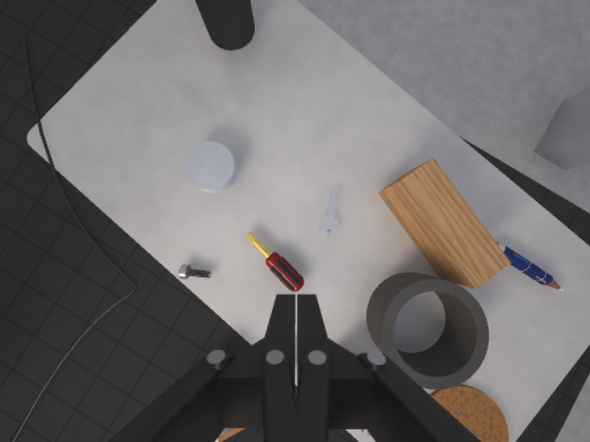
If I'm looking through this camera, how far away is the marker at column 529, row 267? No need to be exact. Reply in plain English.
=> In this image, the depth of the marker at column 529, row 267 is roughly 27 cm.
If I'm looking through this camera, how far away is the bolt at column 190, row 272? No need to be exact. Reply in plain English.
=> In this image, the depth of the bolt at column 190, row 272 is roughly 27 cm.
If I'm looking through this camera, how far away is the coaster at column 474, row 412? No need to be exact. Reply in plain English.
=> In this image, the depth of the coaster at column 474, row 412 is roughly 27 cm.
If I'm looking through this camera, how far away is the surface at column 69, row 46? No need to be exact. Reply in plain English.
=> In this image, the depth of the surface at column 69, row 46 is roughly 29 cm.
If I'm looking through this camera, how far away is the surface at column 8, row 421? No need to be exact. Reply in plain English.
=> In this image, the depth of the surface at column 8, row 421 is roughly 27 cm.
If I'm looking through this camera, how far away is the screwdriver at column 279, row 266? No need to be exact. Reply in plain English.
=> In this image, the depth of the screwdriver at column 279, row 266 is roughly 26 cm.
